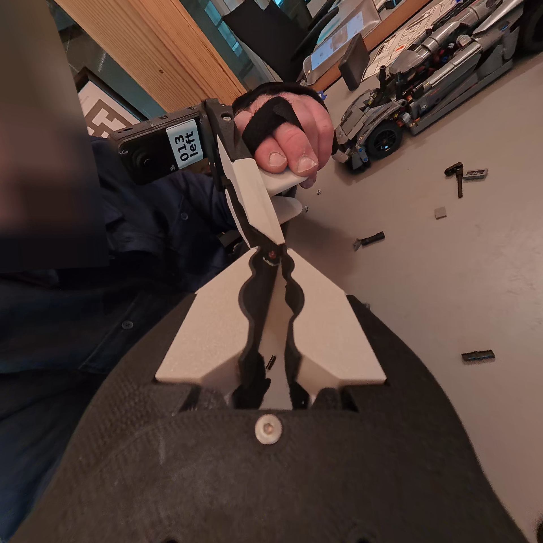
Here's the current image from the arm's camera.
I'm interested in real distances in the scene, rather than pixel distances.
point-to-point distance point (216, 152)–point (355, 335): 190 mm
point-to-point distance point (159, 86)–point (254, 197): 768 mm
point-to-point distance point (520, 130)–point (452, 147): 51 mm
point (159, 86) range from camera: 657 mm
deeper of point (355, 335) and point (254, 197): point (254, 197)
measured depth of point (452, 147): 250 mm
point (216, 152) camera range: 198 mm
